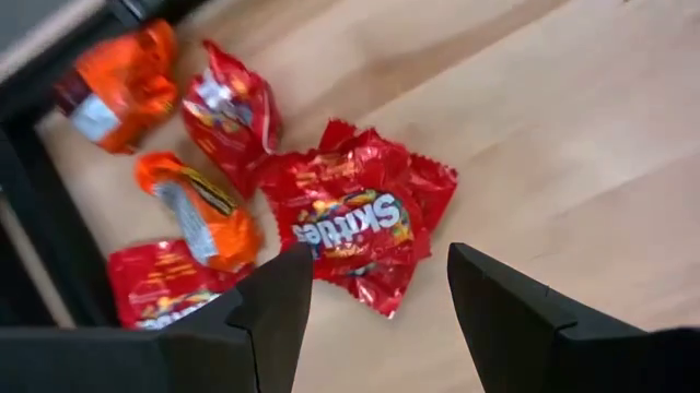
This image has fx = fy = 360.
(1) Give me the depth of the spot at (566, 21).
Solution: ~6.3 in.
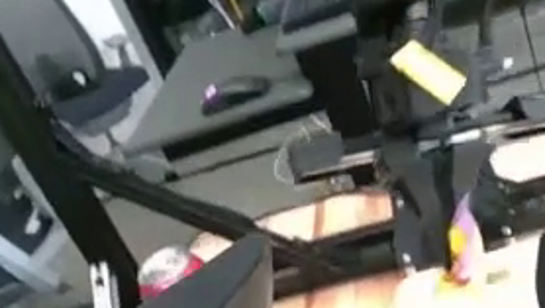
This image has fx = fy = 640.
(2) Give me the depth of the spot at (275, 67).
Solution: ~47.3 in.
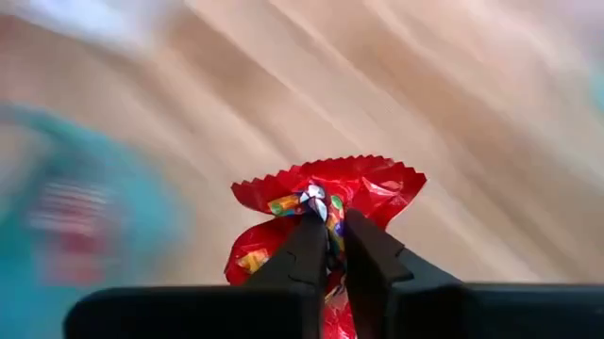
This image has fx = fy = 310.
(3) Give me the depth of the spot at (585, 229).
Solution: ~7.1 in.
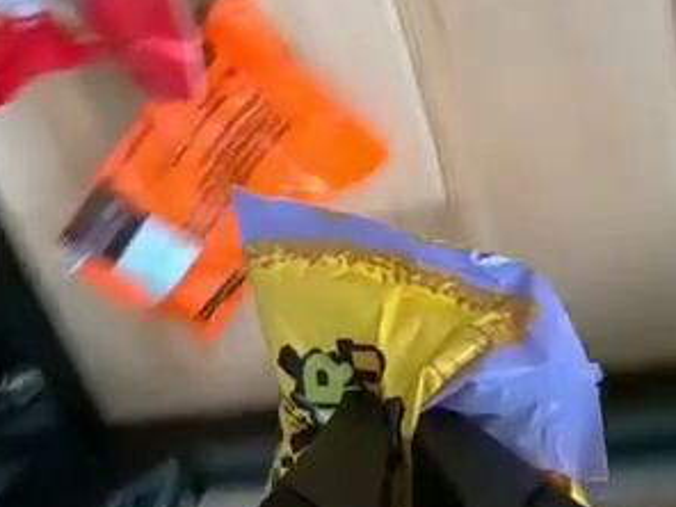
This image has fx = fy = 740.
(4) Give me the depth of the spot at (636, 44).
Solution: ~6.1 in.
